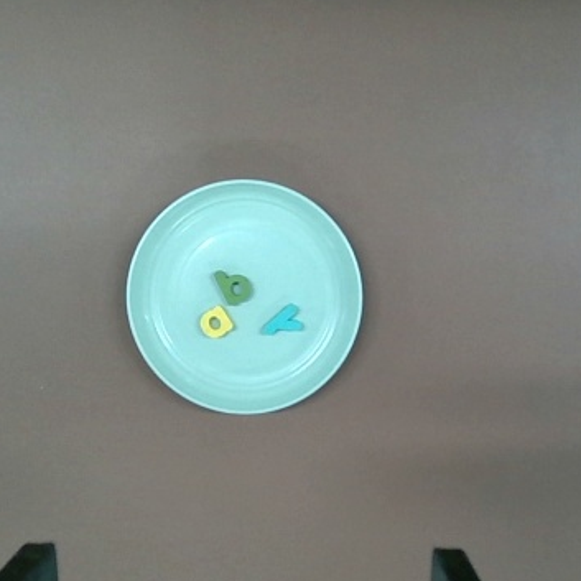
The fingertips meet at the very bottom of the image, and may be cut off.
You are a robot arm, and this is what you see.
Question: In your own frame, how far and which ways do you need to move to touch the green plate at <158, 246> in metres? A rough figure will do.
Answer: Left by 0.10 meters, up by 0.09 meters and forward by 0.39 meters.

